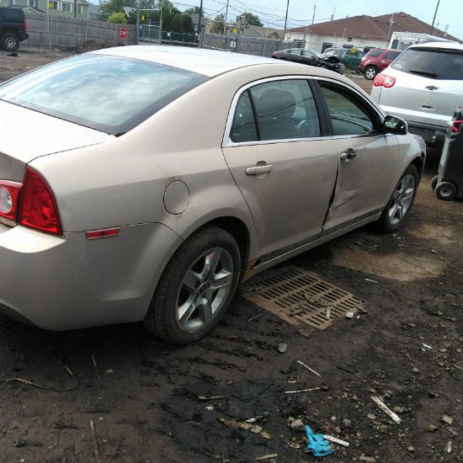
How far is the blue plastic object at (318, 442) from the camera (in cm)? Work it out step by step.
Endpoints: (304, 425), (331, 453)
Physical span ≈ 18.5 cm
Span in pixels = √((331 − 304)² + (453 − 425)²) = 39 px
Focal length ≈ 540 px
Distance from the camera = focal length × physical span ÷ span in pixels = 540 × 18.5 ÷ 39 = 256.2 cm
